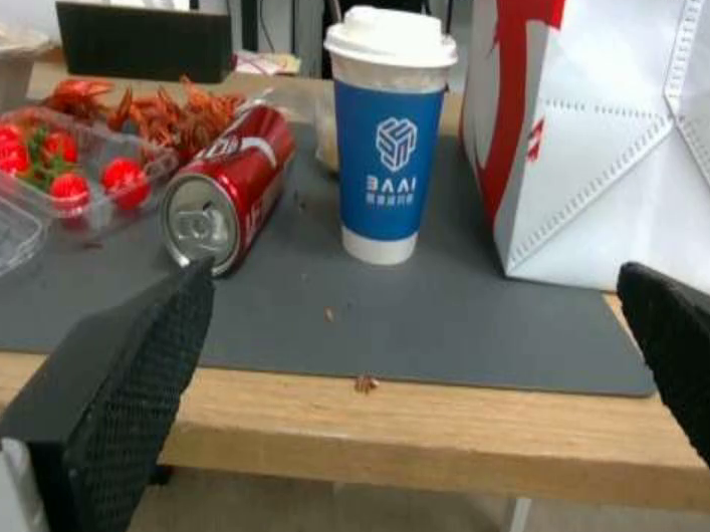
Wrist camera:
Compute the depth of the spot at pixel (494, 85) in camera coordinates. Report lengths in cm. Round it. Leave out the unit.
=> 37
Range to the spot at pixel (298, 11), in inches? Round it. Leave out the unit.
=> 75
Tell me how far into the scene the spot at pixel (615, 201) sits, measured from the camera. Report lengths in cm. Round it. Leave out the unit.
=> 32
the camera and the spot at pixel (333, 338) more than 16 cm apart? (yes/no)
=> Yes.
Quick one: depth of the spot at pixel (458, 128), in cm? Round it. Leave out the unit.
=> 64
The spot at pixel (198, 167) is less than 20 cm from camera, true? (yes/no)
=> No.
